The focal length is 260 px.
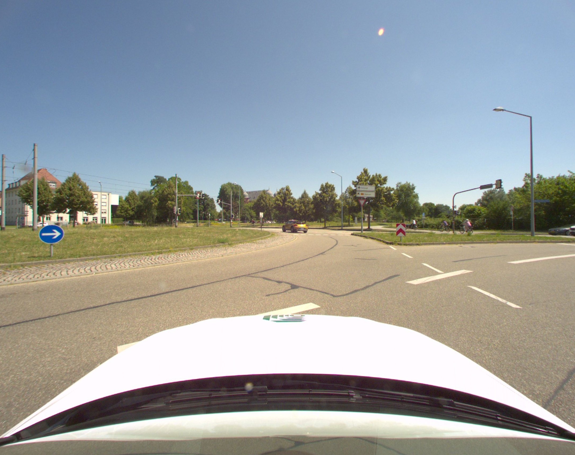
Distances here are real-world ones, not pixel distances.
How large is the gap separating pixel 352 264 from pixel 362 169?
39.5 metres

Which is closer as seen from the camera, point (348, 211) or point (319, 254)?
point (319, 254)

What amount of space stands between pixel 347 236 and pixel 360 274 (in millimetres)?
15233

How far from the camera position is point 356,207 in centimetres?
4556

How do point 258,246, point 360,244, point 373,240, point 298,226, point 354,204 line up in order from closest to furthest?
point 258,246, point 360,244, point 373,240, point 298,226, point 354,204

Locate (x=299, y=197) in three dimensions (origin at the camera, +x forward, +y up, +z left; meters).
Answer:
(65.11, 7.31, -3.04)

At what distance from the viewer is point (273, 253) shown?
1096 centimetres

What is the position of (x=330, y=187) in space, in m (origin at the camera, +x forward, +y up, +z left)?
(50.48, 7.64, -8.36)

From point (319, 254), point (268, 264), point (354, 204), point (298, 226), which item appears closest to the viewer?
point (268, 264)

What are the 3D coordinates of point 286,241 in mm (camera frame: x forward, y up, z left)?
(16489, -862, 91)

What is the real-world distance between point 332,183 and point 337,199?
320 cm

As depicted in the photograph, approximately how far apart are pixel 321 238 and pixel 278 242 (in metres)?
6.00

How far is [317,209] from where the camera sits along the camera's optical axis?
5136 cm

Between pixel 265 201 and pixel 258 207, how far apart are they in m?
3.51

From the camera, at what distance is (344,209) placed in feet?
183

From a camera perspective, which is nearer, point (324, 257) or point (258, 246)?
point (324, 257)

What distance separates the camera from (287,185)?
5860 cm

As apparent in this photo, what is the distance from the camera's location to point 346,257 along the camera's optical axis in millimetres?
10197

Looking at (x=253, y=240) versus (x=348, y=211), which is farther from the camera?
(x=348, y=211)

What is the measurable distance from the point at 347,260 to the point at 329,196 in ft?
138

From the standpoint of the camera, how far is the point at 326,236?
21.8 m

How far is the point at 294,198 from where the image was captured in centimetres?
5800

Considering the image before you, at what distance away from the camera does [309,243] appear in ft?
50.7
